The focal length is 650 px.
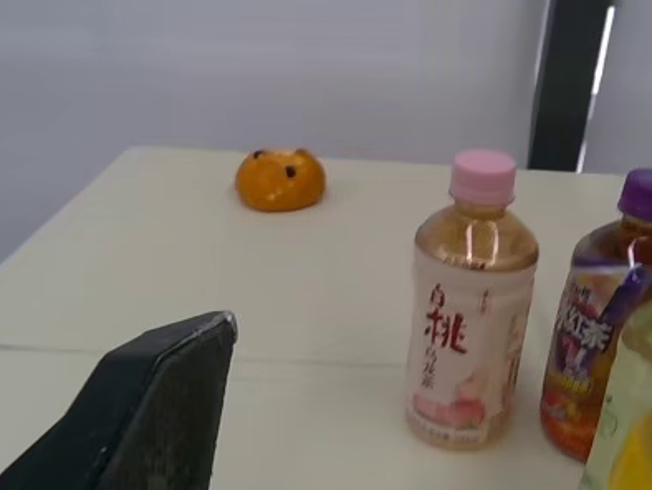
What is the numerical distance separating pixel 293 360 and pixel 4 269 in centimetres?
25.5

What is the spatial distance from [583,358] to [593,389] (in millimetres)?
17

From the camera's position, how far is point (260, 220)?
0.602 metres

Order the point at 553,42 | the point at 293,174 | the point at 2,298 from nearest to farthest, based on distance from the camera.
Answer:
the point at 2,298, the point at 293,174, the point at 553,42

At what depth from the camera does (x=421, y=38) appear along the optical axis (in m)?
0.834

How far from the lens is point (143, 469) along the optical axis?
0.225ft

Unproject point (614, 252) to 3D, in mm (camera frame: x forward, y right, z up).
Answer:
(288, 133, -3)

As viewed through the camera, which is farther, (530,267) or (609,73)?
(609,73)

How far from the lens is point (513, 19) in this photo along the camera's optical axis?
0.817 metres

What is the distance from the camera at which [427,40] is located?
0.835m

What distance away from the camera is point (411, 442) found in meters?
0.345

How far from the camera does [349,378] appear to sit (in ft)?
1.291

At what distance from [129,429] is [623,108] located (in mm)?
907

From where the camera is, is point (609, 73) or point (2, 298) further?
point (609, 73)

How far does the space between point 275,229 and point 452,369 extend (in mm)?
302

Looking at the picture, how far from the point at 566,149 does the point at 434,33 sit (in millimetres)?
237

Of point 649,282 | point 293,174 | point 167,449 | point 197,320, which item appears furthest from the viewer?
point 293,174

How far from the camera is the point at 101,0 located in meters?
0.811

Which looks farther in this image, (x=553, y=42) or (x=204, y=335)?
(x=553, y=42)

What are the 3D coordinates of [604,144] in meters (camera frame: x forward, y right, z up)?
(0.870, 0.386, 0.139)

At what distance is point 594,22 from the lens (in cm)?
79.0

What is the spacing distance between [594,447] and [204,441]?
9.11 inches

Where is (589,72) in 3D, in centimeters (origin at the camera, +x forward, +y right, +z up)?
(81.7, 34.1, 22.5)
